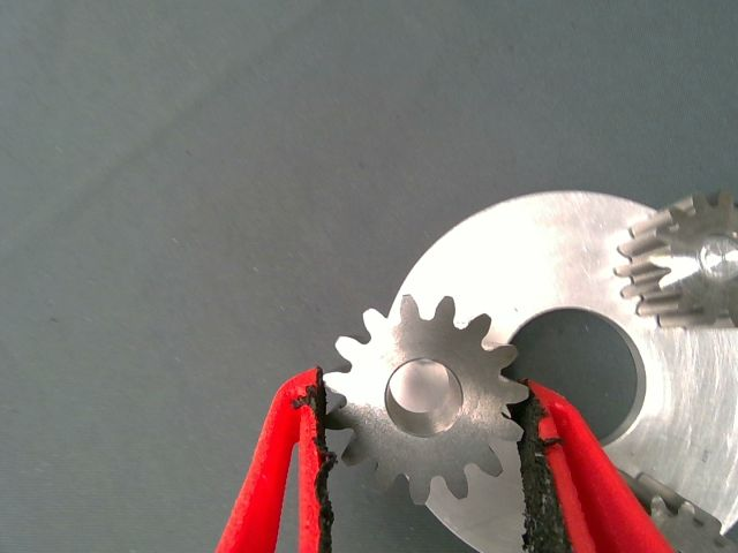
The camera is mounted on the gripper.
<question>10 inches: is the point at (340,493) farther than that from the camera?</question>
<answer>No</answer>
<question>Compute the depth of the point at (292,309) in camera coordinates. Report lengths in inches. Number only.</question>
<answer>6.8</answer>
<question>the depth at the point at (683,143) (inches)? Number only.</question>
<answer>6.6</answer>
